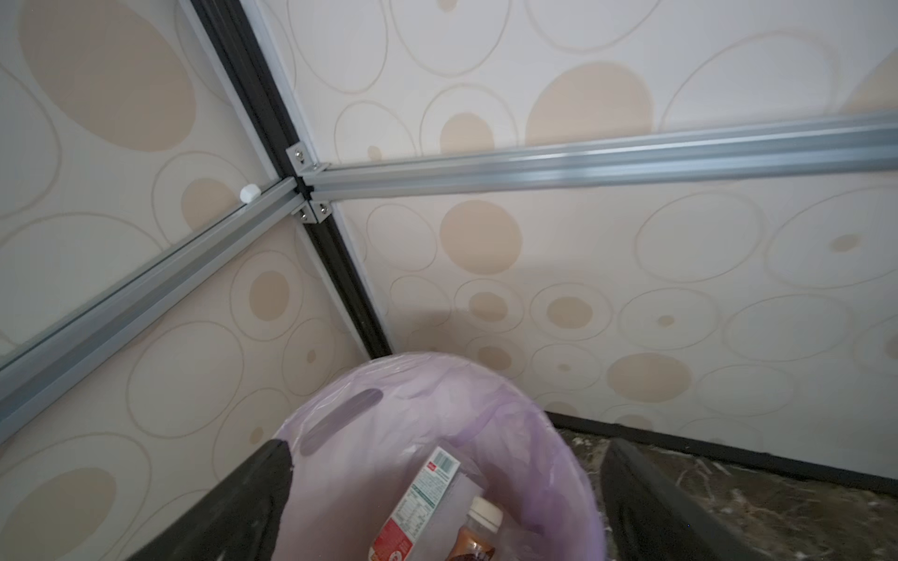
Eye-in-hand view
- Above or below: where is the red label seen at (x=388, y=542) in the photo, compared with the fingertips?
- The red label seen at (x=388, y=542) appears below the fingertips in the photo.
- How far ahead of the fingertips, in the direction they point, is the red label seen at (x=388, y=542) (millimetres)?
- About 104 millimetres along the axis.
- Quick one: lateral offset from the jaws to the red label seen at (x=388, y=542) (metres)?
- That's 0.053 metres left.
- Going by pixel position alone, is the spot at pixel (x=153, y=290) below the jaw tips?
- No.
